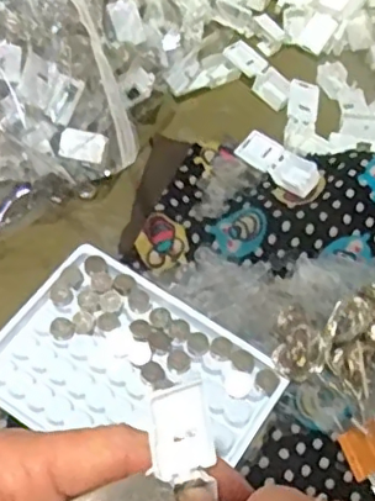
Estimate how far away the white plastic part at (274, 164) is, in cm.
41.7
